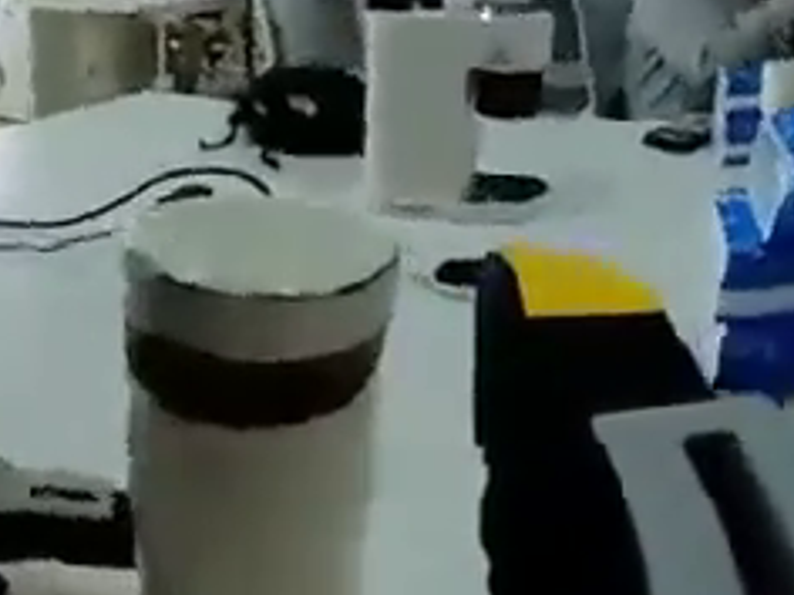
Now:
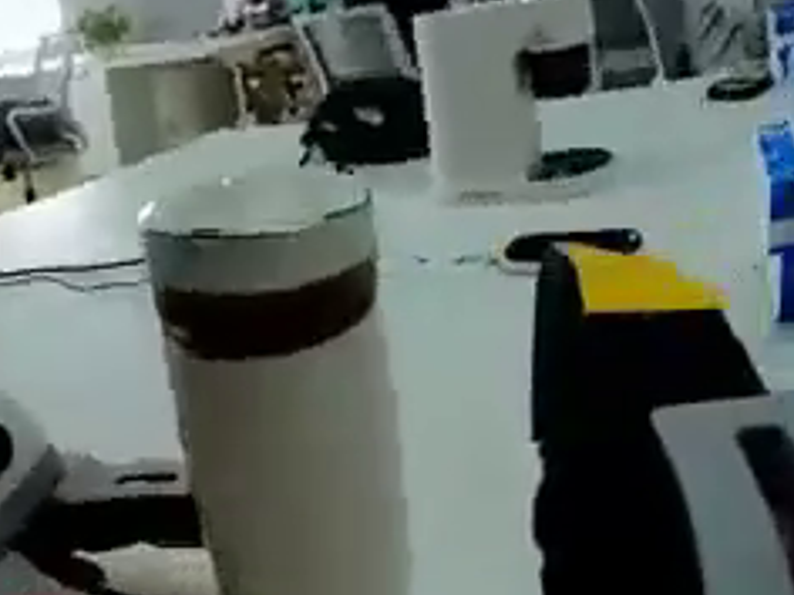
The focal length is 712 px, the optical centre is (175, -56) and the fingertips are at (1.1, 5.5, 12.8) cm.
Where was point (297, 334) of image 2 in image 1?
[283, 408]
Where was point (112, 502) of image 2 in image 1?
[24, 515]
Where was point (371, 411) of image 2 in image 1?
[346, 481]
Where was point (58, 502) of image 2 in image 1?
out of view
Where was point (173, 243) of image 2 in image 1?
[156, 286]
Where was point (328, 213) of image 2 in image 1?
[339, 286]
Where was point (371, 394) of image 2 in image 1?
[348, 465]
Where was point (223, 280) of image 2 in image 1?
[208, 338]
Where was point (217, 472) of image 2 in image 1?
[175, 537]
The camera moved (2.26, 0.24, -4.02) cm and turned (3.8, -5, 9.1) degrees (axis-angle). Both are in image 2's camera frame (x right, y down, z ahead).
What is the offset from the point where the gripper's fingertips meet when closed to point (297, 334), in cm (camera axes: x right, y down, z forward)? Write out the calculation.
In image 1: (283, 408)
Lens distortion: too large to triangulate
Depth by eye ≈ 14.9 cm
Right of the camera ≈ 2.9 cm
Down from the camera ≈ 9.3 cm
From the fingertips = (right, down, depth) - fingertips = (2.9, 9.3, 14.9) - (1.1, 5.5, 12.8) = (1.8, 3.8, 2.1) cm
Between the fingers? no
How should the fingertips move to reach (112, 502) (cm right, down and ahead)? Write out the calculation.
In image 1: (24, 515)
Lens distortion: too large to triangulate
Depth by eye ≈ 22.3 cm
Right of the camera ≈ -2.6 cm
Down from the camera ≈ 22.8 cm
From the fingertips = (right, down, depth) - fingertips = (-2.6, 22.8, 22.3) - (1.1, 5.5, 12.8) = (-3.7, 17.3, 9.5) cm
Between the fingers? no
